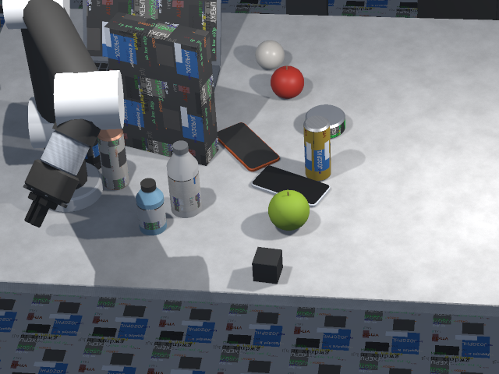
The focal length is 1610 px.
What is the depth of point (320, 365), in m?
3.875
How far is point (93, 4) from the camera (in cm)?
362.4
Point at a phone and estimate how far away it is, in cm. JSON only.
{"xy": [290, 181], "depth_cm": 328.8}
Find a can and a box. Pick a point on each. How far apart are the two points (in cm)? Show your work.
Can: at (113, 159), depth ~ 325.1 cm
Box: at (164, 85), depth ~ 326.3 cm
Gap across the image ~ 18.2 cm
Depth gap = 326.3 - 325.1 = 1.2 cm
Distance = sqrt(gap across the image**2 + depth gap**2) = sqrt(18.2**2 + 1.2**2) = 18.2 cm
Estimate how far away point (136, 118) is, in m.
3.357
